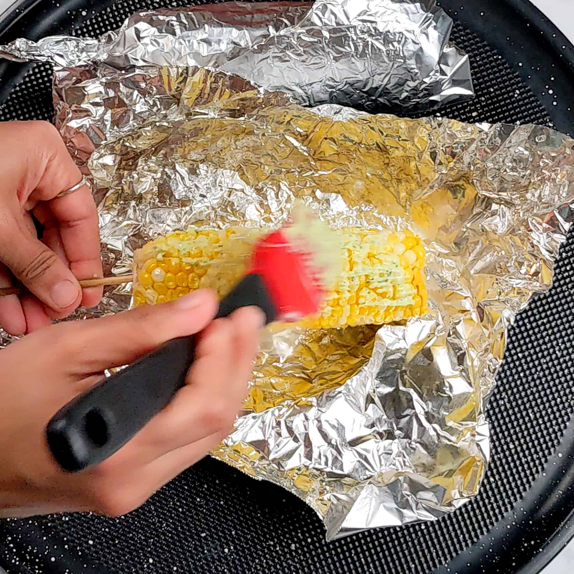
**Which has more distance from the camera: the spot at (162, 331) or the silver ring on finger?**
The silver ring on finger

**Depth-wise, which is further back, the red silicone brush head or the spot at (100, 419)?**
The red silicone brush head

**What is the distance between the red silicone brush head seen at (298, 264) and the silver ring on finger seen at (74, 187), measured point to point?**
13.8 centimeters

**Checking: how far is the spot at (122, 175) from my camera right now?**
48.1 centimeters

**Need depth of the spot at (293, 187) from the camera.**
48.4 centimeters

